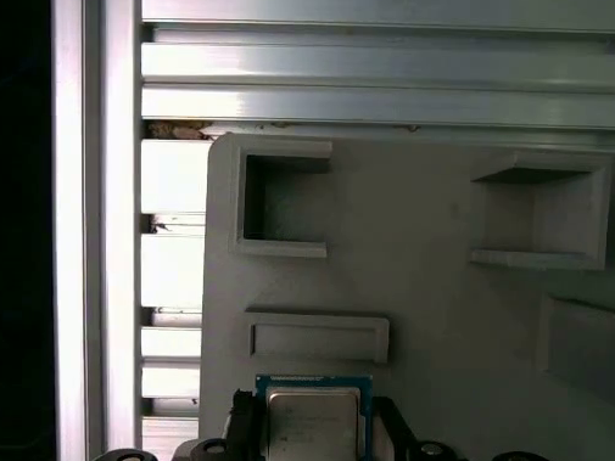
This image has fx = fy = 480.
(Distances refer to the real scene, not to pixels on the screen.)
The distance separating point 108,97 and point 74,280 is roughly 3.1 inches.
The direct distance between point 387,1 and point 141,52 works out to 4.1 inches.
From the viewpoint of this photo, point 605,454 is 8.0 inches away.
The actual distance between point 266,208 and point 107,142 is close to 2.9 inches.
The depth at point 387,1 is 8.2 inches.
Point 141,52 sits 8.0 inches from the camera.
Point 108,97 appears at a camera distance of 8.0 inches.
